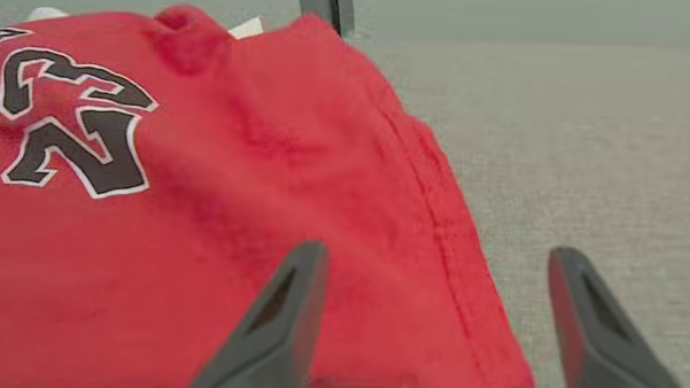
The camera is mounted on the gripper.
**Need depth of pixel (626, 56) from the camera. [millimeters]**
368

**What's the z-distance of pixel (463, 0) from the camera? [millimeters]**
658

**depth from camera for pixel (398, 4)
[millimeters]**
677

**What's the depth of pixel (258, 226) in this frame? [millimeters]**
221

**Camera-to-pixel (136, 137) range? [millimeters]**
258

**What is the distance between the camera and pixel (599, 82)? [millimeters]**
335

